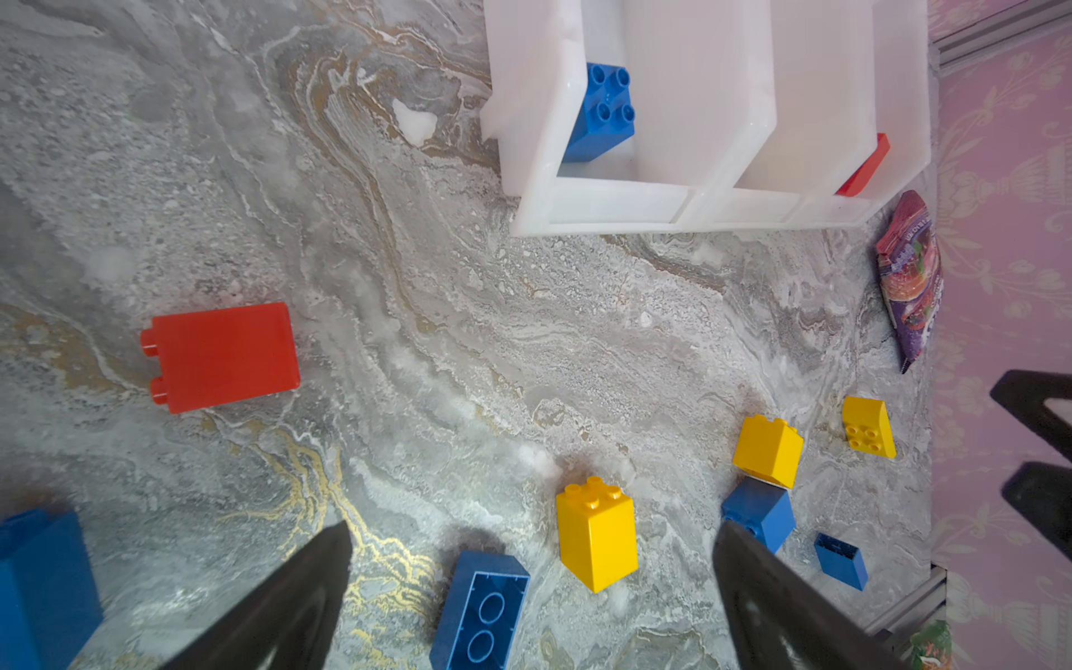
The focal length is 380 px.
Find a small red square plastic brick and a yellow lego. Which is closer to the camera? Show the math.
Small red square plastic brick: at (229, 357), depth ≈ 13.6 cm
Yellow lego: at (597, 517), depth ≈ 19.8 cm
Compare the depths: 13.6 < 19.8
Closer: small red square plastic brick
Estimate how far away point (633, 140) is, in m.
0.251
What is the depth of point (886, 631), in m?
0.455
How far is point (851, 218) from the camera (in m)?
0.324
